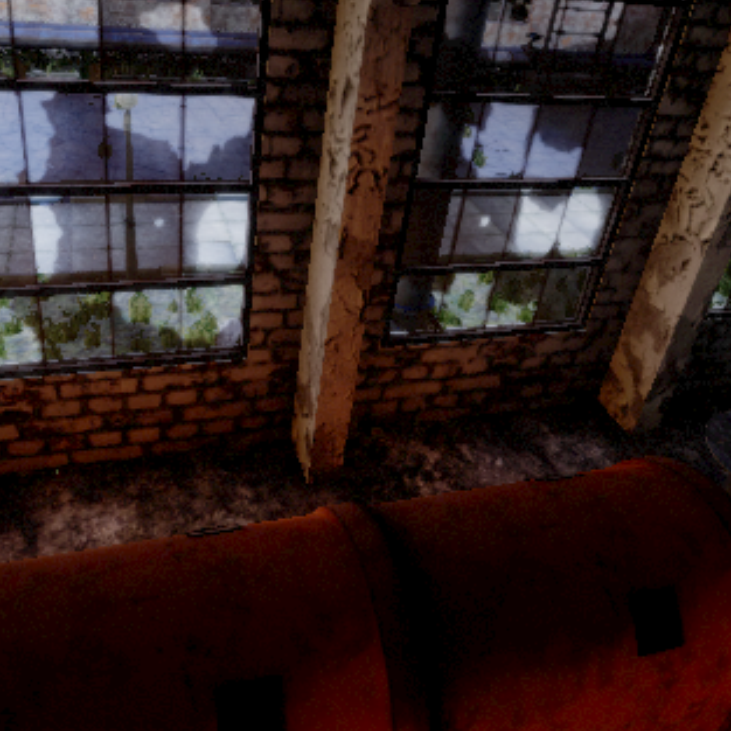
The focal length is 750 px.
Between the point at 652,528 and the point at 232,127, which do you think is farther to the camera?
the point at 232,127

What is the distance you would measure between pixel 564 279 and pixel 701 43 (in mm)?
6736

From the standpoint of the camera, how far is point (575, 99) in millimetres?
7801

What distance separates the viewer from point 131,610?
192 inches

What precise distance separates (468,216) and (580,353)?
24.5 feet

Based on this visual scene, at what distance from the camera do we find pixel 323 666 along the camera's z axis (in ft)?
16.3

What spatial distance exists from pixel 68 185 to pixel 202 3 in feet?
64.8

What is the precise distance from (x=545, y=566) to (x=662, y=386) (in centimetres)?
503

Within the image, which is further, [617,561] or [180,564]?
[617,561]

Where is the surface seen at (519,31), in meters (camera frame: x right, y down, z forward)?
(5.95, -12.96, 27.69)

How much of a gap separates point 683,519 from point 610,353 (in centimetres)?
448

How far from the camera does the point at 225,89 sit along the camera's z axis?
6553 millimetres

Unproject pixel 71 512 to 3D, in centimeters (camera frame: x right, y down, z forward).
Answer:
(-313, 152, 810)

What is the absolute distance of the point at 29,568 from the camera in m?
5.15

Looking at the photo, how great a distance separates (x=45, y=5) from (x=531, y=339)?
20.5 metres

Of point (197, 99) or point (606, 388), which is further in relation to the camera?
point (197, 99)

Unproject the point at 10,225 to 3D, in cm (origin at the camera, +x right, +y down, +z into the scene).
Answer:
(-674, -270, 1379)

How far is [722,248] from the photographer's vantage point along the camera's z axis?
28.5ft

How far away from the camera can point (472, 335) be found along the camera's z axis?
9.39 metres

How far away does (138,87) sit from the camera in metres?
6.30

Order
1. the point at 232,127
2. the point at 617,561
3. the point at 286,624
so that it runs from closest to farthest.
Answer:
the point at 286,624 < the point at 617,561 < the point at 232,127

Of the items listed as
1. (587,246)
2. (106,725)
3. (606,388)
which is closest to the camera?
(106,725)

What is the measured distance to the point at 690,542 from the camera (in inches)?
240
